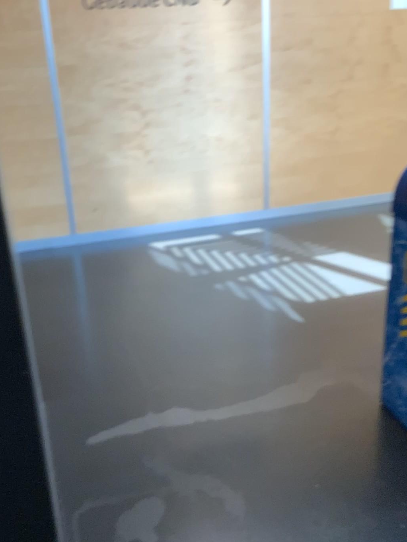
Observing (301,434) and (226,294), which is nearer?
(301,434)

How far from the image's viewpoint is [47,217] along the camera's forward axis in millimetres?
4957

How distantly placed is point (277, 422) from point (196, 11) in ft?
10.8

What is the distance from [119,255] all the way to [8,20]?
178cm

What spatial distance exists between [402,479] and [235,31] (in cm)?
367

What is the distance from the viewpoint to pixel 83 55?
4617 millimetres

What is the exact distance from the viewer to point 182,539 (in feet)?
6.86

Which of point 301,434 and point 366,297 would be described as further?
point 366,297

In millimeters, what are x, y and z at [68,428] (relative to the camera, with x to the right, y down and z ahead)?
(-570, 665, 2705)

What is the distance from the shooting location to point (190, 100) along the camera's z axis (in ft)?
16.3

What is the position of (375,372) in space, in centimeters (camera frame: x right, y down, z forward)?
(81, 48, 303)

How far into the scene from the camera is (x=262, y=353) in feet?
10.6

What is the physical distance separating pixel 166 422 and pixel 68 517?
645mm

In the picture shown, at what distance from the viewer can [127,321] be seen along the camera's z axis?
366 centimetres

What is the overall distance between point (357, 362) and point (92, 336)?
1.41 metres

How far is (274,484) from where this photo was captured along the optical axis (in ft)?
7.58

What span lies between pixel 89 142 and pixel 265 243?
1.54 m

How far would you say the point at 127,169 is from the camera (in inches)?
196

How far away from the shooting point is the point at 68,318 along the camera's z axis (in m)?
3.74

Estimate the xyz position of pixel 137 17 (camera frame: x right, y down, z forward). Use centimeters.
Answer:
(-48, -182, 463)
